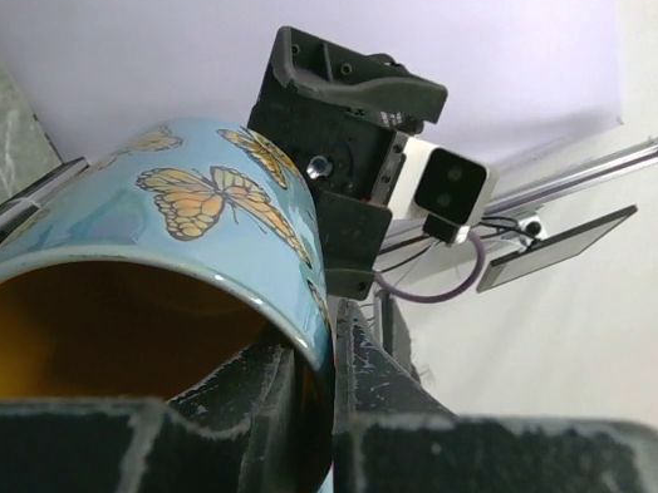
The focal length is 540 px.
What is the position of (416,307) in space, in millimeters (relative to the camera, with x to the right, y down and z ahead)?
(189, 133, 1166)

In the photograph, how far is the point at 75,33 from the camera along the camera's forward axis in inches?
30.07

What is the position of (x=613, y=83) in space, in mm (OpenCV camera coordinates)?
(500, -287, 929)

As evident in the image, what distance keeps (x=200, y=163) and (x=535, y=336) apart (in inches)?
48.57

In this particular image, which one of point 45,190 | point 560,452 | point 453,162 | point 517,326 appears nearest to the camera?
point 560,452

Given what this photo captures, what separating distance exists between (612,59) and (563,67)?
0.096m

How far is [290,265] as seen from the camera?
0.387 feet

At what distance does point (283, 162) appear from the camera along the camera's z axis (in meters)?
0.175

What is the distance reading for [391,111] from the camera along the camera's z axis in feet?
0.973

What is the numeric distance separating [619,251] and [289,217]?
1190 millimetres

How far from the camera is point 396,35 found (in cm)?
81.7

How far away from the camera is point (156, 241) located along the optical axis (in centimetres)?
10.0

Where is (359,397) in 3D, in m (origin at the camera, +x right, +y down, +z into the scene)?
(0.005, 0.022, 0.080)

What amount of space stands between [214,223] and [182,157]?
3.5 cm

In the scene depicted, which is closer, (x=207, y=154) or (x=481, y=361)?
(x=207, y=154)

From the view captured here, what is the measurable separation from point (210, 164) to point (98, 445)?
0.364 ft

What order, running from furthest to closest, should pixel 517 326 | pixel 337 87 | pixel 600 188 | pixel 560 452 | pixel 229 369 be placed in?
pixel 517 326, pixel 600 188, pixel 337 87, pixel 229 369, pixel 560 452

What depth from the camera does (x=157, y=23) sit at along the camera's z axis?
0.766 meters

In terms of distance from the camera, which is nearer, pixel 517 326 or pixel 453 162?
pixel 453 162

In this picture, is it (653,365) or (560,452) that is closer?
(560,452)

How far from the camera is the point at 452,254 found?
0.996 metres

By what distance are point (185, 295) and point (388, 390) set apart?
116mm

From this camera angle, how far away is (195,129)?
16.3 cm
